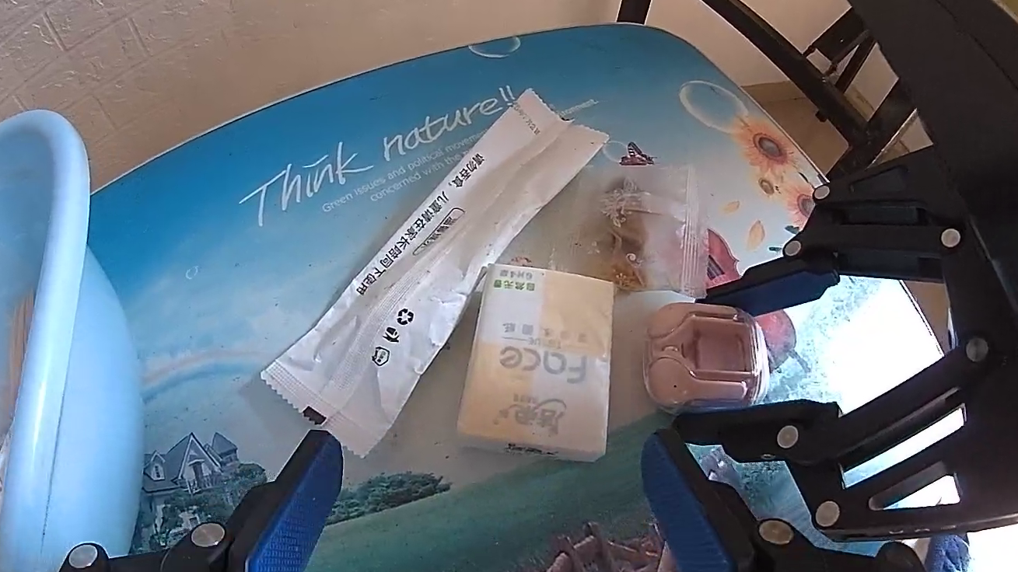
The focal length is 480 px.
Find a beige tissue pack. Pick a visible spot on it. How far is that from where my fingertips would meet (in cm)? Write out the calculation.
Where the fingertips would meet: at (492, 433), depth: about 13.1 cm
Beige tissue pack: at (539, 370), depth: about 15.1 cm
Ahead = object depth - fingertip depth = 15.1 - 13.1 = 2.0 cm
Right of the fingertips: about 1.5 cm
Down from the fingertips: about -1.5 cm
Straight-line distance = sqrt(ahead^2 + right^2 + down^2) = sqrt(2.0^2 + 1.5^2 + (-1.5)^2) = 2.9 cm
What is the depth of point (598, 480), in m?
0.16
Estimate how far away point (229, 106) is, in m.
0.55
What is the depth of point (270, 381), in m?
0.16
